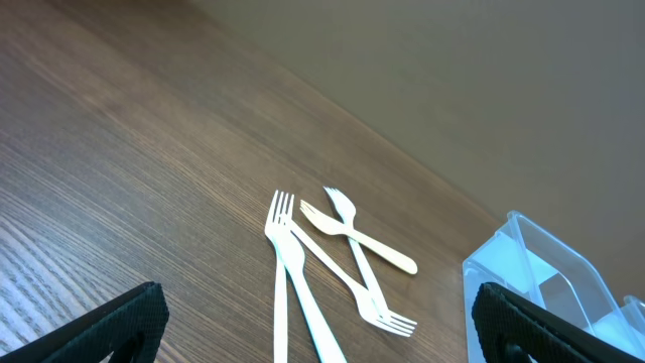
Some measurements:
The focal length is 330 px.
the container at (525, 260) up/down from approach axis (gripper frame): down: 14.6 cm
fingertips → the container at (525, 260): 31.9 cm
